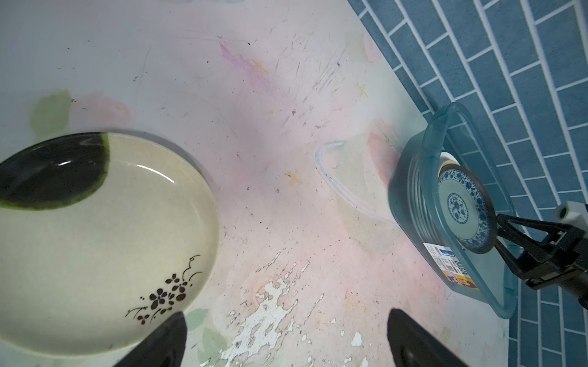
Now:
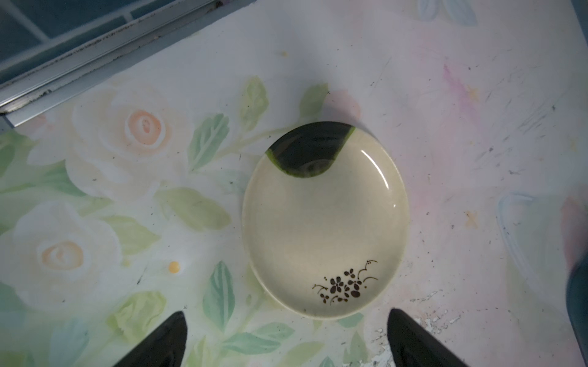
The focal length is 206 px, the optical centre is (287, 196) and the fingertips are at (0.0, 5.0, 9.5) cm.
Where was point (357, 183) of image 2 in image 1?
[149, 187]
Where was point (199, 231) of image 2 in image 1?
out of view
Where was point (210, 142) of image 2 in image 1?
out of view
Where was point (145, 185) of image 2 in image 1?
out of view
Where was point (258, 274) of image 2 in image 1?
[18, 345]
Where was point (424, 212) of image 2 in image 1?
[244, 188]
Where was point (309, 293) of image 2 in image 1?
[121, 323]
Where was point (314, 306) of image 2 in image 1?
[128, 334]
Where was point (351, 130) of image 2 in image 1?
[105, 138]
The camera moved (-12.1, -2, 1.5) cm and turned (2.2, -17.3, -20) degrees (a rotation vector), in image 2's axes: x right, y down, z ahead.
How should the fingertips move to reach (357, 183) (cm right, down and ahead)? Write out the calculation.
In image 1: (149, 187)
Lens distortion: small
Without the rotation = (149, 187) rotated by (-2.2, 17.3, 20) degrees = (233, 165)
Parallax in x = 233 - 357 = -124 px
Pixels from centre = 233 - 287 = -54 px
Depth = (focal length · move right - pixels from centre · move ahead) / parallax = (206 · (-12.1) - (-54) · 1.5) / (-124) = (-2492.6 - (-81)) / (-124) = -2411.6 / (-124) = 19.4 cm
Right of the camera = (x - centre x) · depth / focal length = (357 - 287) · 19.4 / 206 = 6.6 cm
Down from the camera = (y - centre y) · depth / focal length = (183 - 196) · 19.4 / 206 = -1.2 cm
From the fingertips = (right, down, depth) - fingertips = (6.6, -1.2, 19.4) - (0.0, 5.0, 9.5) = (6.6, -6.2, 9.9) cm
If I closed now, would that point be between the fingertips? no
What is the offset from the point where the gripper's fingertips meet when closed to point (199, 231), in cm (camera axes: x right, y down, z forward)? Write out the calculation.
In image 1: out of view, so can't triangulate
Depth by eye ≈ 15.7 cm
Right of the camera ≈ -6.7 cm
Down from the camera ≈ 2.5 cm
From the fingertips = (right, down, depth) - fingertips = (-6.7, 2.5, 15.7) - (0.0, 5.0, 9.5) = (-6.7, -2.5, 6.2) cm
If I closed now, would that point be between the fingertips? no
